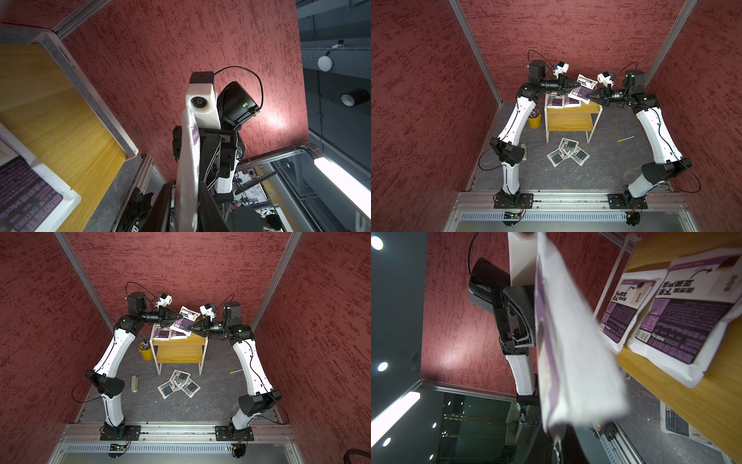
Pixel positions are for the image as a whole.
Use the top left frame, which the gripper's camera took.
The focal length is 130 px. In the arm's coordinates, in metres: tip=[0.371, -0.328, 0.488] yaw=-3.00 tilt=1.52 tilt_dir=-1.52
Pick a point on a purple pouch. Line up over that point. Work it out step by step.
Purple pouch: at (188, 152)
Spot straight below the gripper: (64, 225)
Gap right in the image ~ -0.015 m (measured parallel to the ground, though from here the point appears right of the landing spot)
Gap up in the image ~ 0.015 m
Image right, in the arm's axes = (cos(yaw), sin(yaw)) = (cos(-3.00), sin(-3.00)) = (-0.990, -0.141)
Image up, in the arm's axes = (-sin(yaw), cos(yaw)) = (0.141, -0.990)
Move = gap right * image right + gap up * image up = -0.015 * (-0.990, -0.141) + 0.015 * (0.141, -0.990) = (0.017, -0.013) m
Target = tip + move = (0.371, -0.328) + (0.017, -0.013) = (0.388, -0.341) m
Distance to move = sqrt(0.017**2 + (-0.013)**2) = 0.021 m
Lined up before the move (within 0.02 m)? 0.021 >= 0.02, so no
